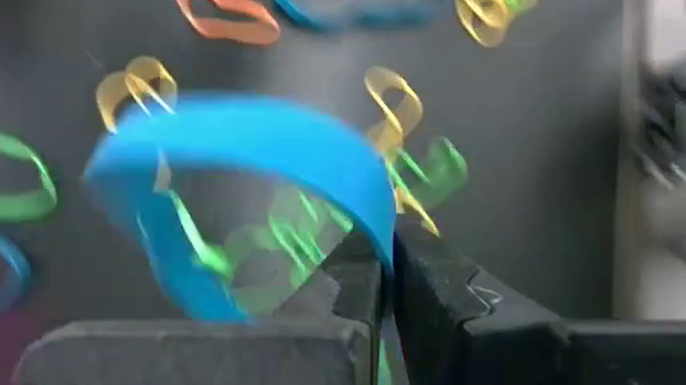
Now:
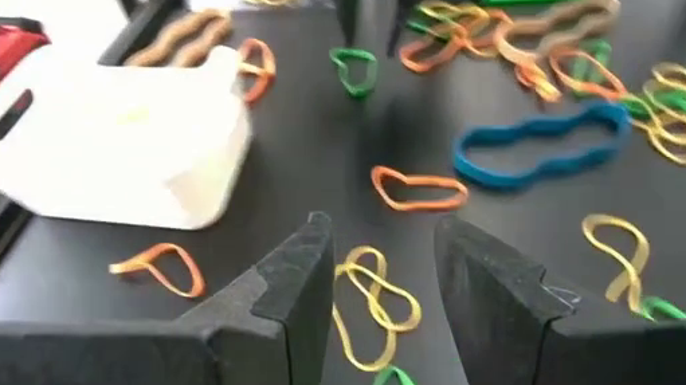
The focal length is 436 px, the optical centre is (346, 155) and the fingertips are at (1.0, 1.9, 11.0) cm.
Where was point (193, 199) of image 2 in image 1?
out of view
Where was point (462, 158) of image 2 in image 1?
out of view
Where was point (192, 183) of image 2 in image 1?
out of view
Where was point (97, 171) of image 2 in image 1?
out of view
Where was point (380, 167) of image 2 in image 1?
out of view
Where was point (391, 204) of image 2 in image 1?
[194, 25]
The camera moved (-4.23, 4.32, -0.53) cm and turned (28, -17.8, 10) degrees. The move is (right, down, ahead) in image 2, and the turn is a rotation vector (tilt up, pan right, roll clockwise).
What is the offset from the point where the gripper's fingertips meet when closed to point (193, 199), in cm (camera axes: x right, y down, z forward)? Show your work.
Same point in image 1: out of view, so can't triangulate
Depth by eye ≈ 31.6 cm
Right of the camera = (x - centre x) × depth / focal length = (193 - 346) × 31.6 / 436 = -11.1 cm
Down from the camera = (y - centre y) × depth / focal length = (199 - 155) × 31.6 / 436 = 3.2 cm
Offset = (right, down, depth) - fingertips = (-11.1, 3.2, 31.6) - (1.0, 1.9, 11.0) = (-12.1, 1.3, 20.6) cm
Would the fingertips close on that exact spot? no
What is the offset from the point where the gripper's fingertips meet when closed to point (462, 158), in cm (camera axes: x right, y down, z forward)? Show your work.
Same point in image 1: out of view, so can't triangulate
Depth by eye ≈ 34.9 cm
Right of the camera = (x - centre x) × depth / focal length = (462 - 346) × 34.9 / 436 = 9.3 cm
Down from the camera = (y - centre y) × depth / focal length = (158 - 155) × 34.9 / 436 = 0.2 cm
Offset = (right, down, depth) - fingertips = (9.3, 0.2, 34.9) - (1.0, 1.9, 11.0) = (8.3, -1.7, 23.9) cm
Would the fingertips close on that exact spot? no
